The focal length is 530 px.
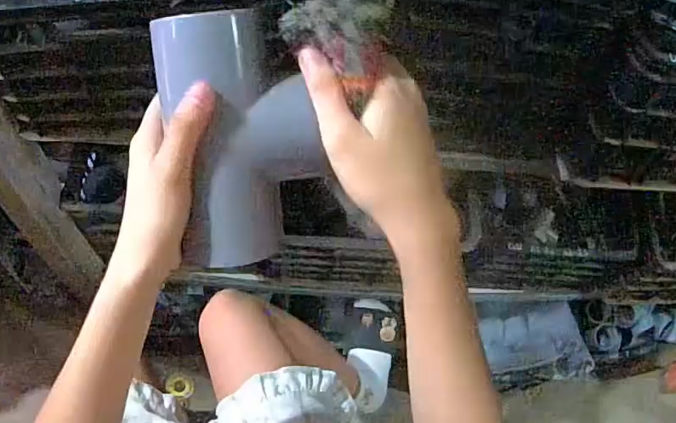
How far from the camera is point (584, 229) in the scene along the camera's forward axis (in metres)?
0.791

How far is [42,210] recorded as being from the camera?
2.126 feet

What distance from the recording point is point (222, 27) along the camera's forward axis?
0.271 m

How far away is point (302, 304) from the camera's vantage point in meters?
0.968

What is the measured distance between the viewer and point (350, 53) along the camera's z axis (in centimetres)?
25.9

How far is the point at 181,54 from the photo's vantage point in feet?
0.886

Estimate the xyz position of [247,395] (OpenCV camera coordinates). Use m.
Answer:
(-0.087, 0.194, 0.521)

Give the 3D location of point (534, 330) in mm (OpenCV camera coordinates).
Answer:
(383, 228, 941)

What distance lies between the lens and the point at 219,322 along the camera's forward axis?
60.2 centimetres

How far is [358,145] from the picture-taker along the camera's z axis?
0.880ft

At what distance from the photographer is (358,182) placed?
0.897ft

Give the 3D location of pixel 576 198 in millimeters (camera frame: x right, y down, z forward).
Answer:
(384, -13, 774)
